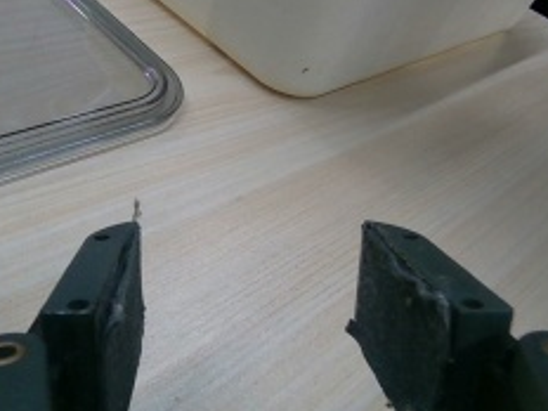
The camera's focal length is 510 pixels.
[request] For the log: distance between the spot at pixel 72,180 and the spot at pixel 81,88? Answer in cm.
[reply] 5.4 cm.
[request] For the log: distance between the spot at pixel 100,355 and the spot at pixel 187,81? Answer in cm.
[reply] 18.5 cm.
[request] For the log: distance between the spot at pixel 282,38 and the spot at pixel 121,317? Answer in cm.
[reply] 18.0 cm.
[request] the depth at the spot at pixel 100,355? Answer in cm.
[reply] 6.7 cm.
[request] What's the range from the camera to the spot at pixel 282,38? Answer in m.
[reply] 0.230 m.
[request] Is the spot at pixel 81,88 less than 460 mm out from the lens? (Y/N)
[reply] Y.
